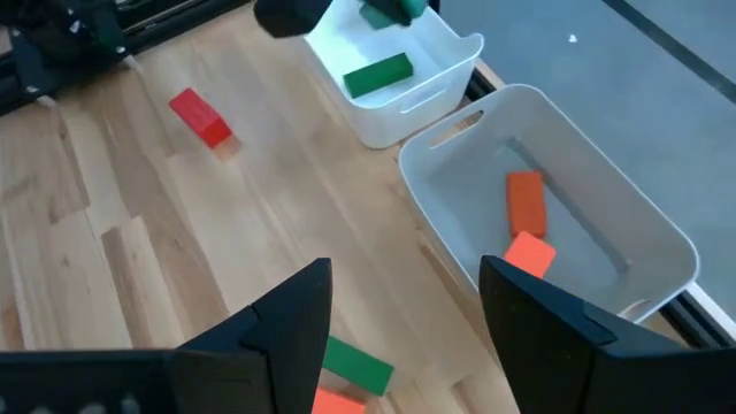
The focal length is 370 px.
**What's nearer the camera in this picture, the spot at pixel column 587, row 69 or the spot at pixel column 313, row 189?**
the spot at pixel column 313, row 189

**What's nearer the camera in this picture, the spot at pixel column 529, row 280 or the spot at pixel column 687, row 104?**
the spot at pixel column 529, row 280

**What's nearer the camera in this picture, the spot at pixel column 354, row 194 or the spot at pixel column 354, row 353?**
the spot at pixel column 354, row 353

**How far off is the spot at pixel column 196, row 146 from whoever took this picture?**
413mm

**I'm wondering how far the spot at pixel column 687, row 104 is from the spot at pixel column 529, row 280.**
1720mm

